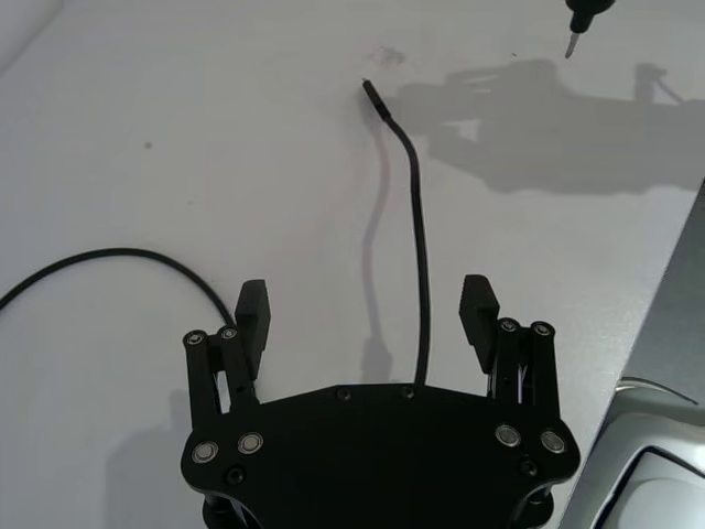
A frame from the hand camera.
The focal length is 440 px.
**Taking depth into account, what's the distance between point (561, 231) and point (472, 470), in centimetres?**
About 21.6cm

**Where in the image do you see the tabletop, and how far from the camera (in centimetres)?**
(144, 99), 32.6cm

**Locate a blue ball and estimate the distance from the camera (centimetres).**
No blue ball in view

